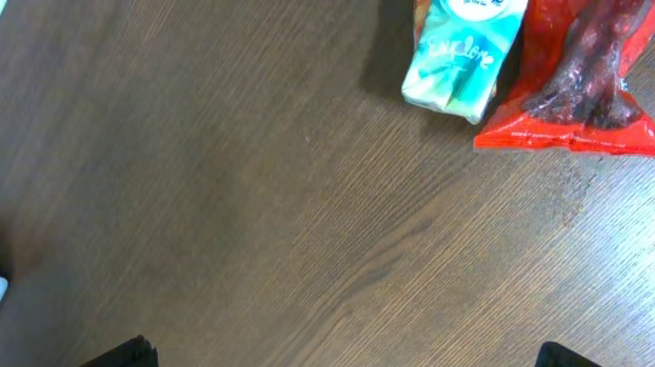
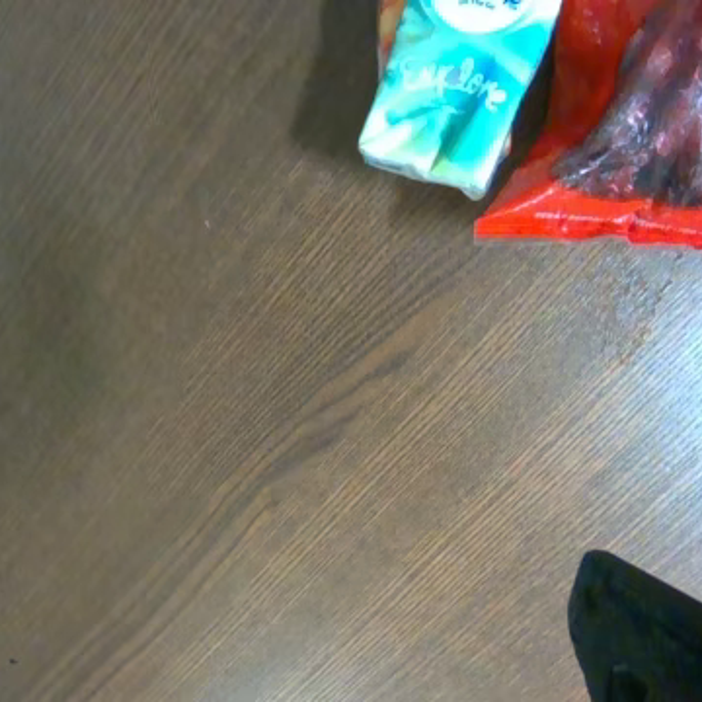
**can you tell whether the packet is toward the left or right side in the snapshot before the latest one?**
right

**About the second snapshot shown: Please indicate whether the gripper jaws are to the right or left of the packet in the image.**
left

